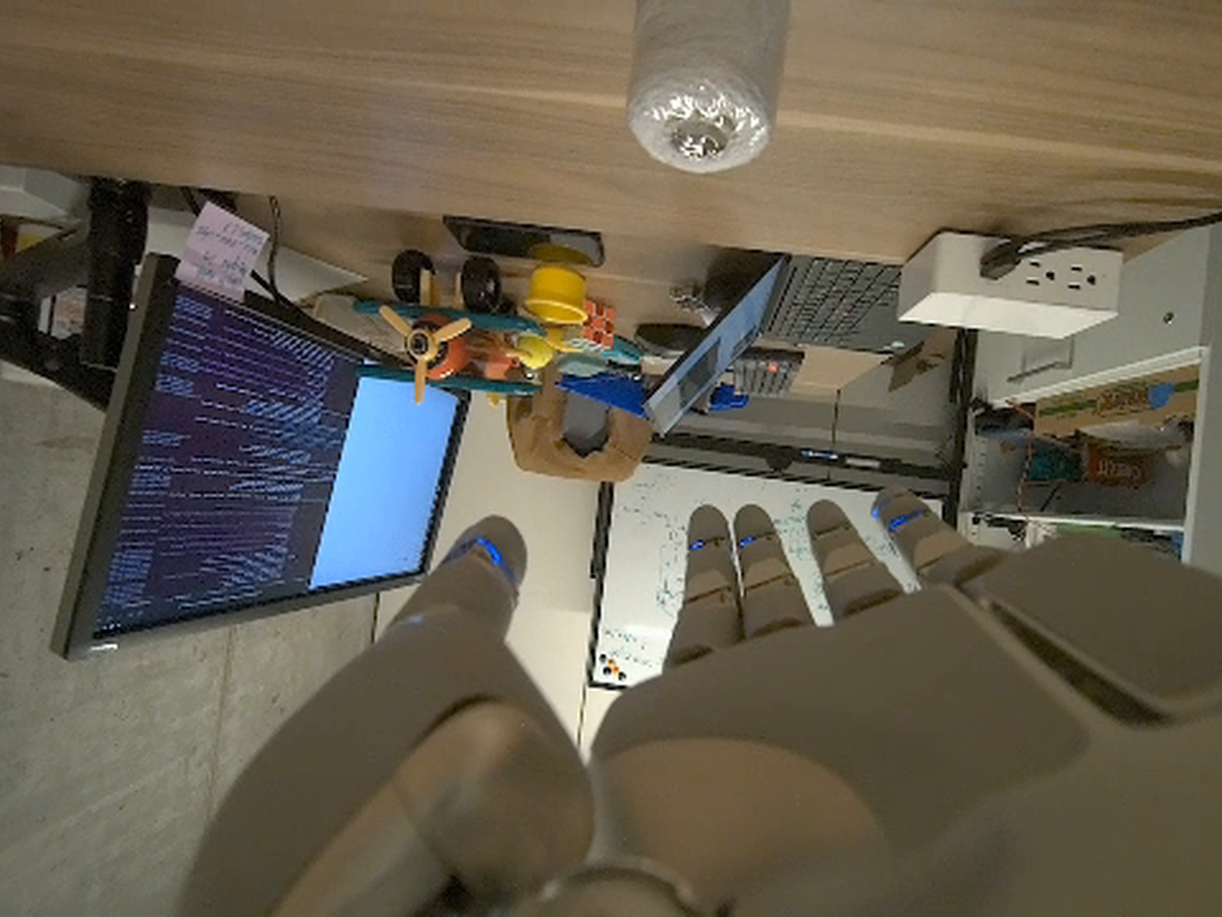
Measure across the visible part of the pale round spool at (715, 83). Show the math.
Physical span ~ 4.4 cm
Edge pixels: (632, 77), (776, 89)
Span in pixels = sqrt((776 - 632)**2 + (89 - 77)**2) = 144 px
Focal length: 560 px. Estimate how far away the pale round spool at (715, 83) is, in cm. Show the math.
Depth = focal length * physical span / span in pixels = 560 * 4.4 / 144 = 17.1 cm
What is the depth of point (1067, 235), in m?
0.369
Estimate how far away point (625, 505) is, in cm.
199.0
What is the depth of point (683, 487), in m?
1.970
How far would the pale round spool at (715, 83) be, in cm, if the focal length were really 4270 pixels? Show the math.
Depth = focal length * physical span / span in pixels = 4270 * 4.4 / 144 = 130.5 cm
